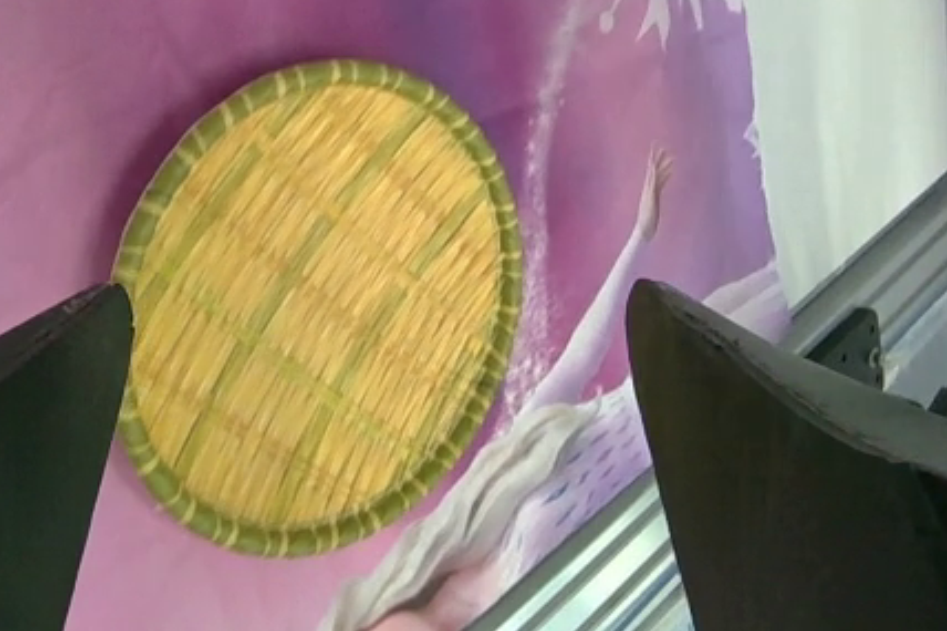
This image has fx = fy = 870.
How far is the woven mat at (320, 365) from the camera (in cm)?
31.2
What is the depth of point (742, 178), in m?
0.485
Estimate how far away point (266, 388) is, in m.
0.307
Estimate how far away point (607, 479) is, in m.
0.439
